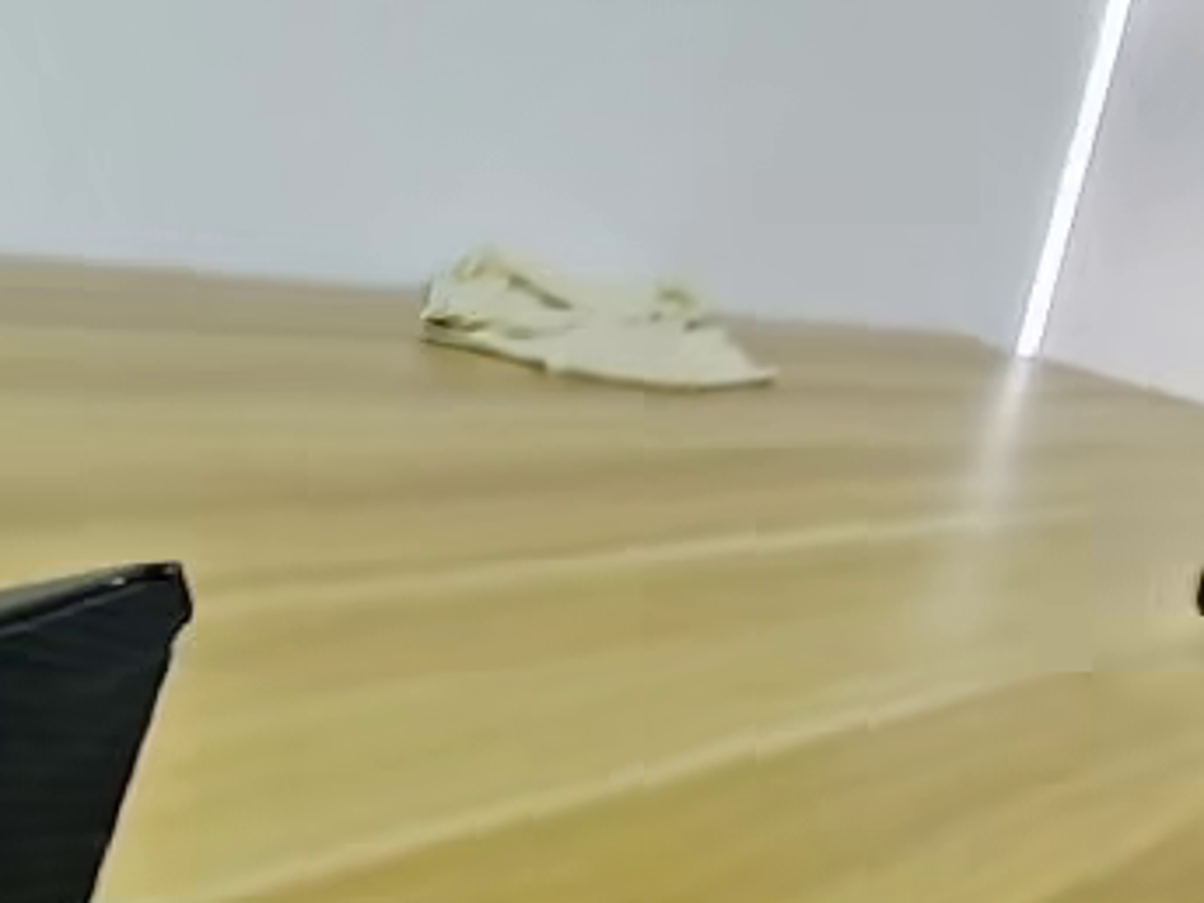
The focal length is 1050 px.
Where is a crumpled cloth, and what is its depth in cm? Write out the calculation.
Pixel: (582, 327)
Opposite edges: (424, 291), (753, 359)
Size in the image = √((753 − 424)² + (359 − 291)²) = 336 px
True size ≈ 22.1 cm
Depth = focal length × true size ÷ size in the image = 1050 × 22.1 ÷ 336 = 69.1 cm
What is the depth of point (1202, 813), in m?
0.275
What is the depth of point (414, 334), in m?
0.621
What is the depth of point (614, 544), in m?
0.374
